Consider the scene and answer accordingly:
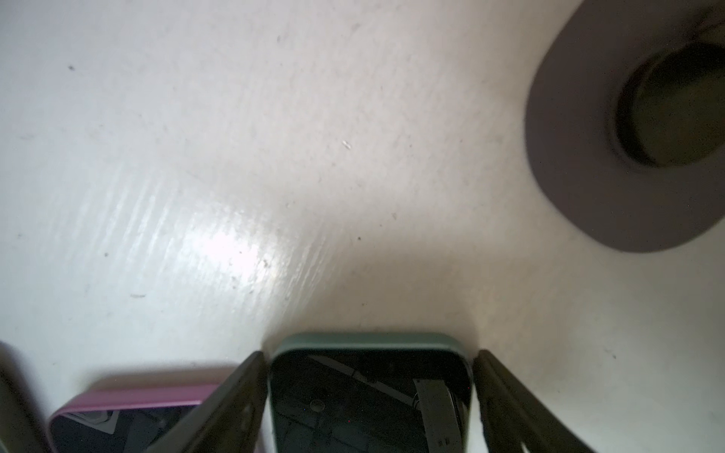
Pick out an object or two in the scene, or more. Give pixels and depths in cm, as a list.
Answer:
- pink-cased phone (129,412): 8.9 cm

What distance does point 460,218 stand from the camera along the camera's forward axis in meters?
0.087

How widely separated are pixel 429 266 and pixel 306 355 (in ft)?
0.171

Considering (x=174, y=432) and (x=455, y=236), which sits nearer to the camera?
(x=174, y=432)

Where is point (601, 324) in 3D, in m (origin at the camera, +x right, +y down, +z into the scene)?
(0.088, 0.036, 0.095)

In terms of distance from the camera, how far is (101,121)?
0.078m

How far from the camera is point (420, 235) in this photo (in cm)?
8.8

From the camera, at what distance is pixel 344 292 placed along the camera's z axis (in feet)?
0.299

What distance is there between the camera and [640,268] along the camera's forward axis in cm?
9.2

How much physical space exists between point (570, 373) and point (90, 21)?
0.195m

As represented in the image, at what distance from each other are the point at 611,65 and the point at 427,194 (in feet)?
0.220

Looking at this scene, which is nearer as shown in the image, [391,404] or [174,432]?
[174,432]

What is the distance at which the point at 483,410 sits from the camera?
0.306ft

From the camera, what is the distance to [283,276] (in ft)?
0.294

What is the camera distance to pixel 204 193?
83 millimetres

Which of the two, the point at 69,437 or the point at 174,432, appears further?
the point at 69,437

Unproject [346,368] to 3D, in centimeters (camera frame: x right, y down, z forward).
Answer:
(-0.7, 4.8, 9.0)

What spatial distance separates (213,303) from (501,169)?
10.9 cm
